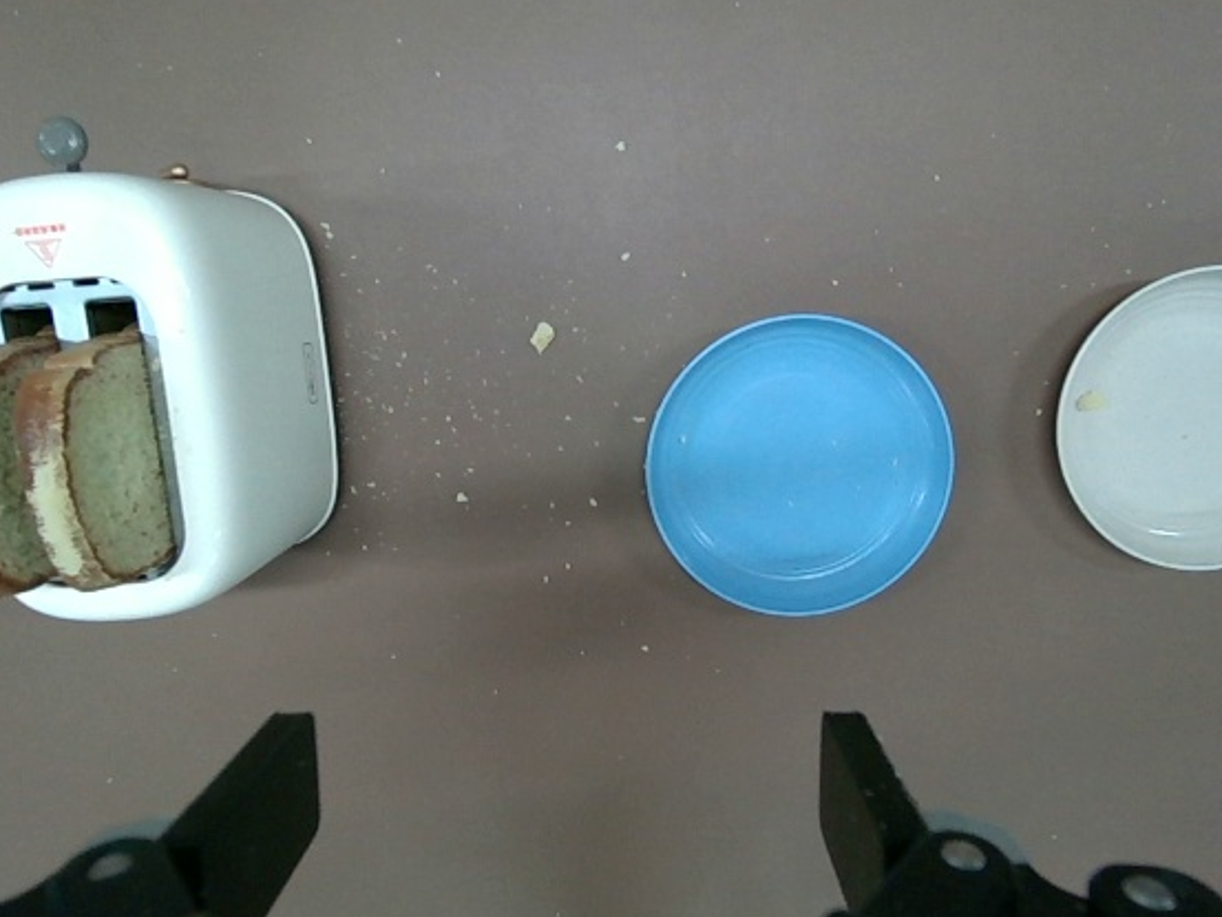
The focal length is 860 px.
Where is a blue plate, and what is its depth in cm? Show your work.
Position in the image: (803, 436)
Endpoints: (664, 533), (937, 397)
Size in the image = √((937 - 664)² + (533 - 397)²) = 305 px
Real size ≈ 19.9 cm
Distance = focal length × real size / size in the image = 860 × 19.9 / 305 = 56.1 cm
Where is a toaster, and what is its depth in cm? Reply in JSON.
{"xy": [91, 255], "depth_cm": 40.4}
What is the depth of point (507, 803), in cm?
61.6
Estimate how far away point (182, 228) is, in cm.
41.5
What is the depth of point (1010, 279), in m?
0.56
